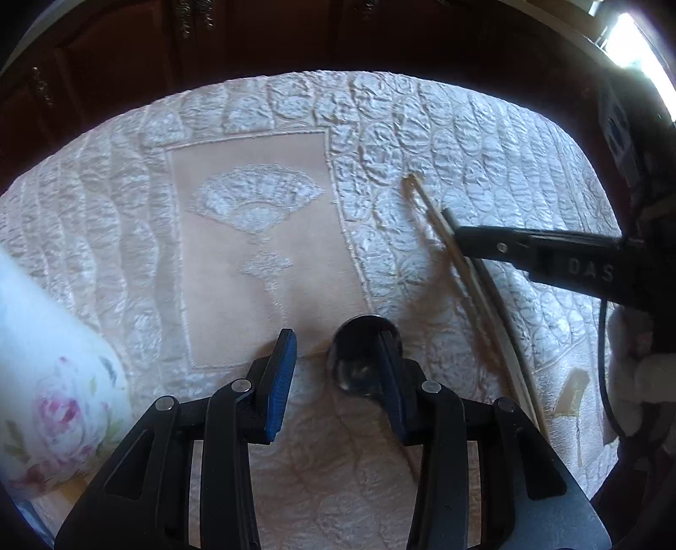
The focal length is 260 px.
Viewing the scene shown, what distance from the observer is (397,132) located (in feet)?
0.512

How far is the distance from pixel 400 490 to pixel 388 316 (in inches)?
3.93

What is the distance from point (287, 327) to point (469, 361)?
0.347 ft

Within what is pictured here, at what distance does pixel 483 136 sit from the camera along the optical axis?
0.173 metres

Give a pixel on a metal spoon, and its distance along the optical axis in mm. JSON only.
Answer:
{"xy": [359, 355], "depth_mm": 119}

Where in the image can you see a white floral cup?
(55, 380)

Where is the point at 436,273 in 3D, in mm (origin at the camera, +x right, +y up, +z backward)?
(63, 2, -151)

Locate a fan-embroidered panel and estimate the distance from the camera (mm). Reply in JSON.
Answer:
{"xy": [262, 236], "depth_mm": 142}

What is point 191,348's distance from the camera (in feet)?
0.383

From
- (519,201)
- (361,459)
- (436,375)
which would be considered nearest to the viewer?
(361,459)

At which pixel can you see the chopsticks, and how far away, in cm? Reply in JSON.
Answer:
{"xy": [473, 277], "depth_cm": 15.2}

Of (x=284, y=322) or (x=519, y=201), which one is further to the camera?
(x=519, y=201)

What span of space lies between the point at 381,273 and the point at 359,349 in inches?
1.85

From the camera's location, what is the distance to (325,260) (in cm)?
14.3

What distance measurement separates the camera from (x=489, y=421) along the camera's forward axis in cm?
6.4

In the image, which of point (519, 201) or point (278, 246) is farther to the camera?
point (519, 201)

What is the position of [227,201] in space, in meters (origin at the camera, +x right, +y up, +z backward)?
(-0.063, 0.045, -0.140)

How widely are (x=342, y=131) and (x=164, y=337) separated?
16.1cm

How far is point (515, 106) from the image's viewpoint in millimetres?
187

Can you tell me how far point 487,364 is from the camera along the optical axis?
13.3cm

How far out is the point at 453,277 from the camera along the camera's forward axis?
0.498 feet
